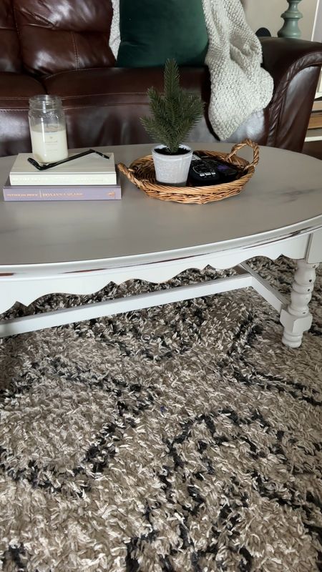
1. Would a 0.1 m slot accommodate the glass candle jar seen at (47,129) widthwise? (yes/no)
yes
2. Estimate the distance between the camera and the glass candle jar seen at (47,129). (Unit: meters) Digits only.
1.58
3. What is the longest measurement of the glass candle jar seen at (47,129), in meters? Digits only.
0.15
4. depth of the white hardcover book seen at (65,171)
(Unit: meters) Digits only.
1.52
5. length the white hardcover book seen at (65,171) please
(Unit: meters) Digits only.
0.22
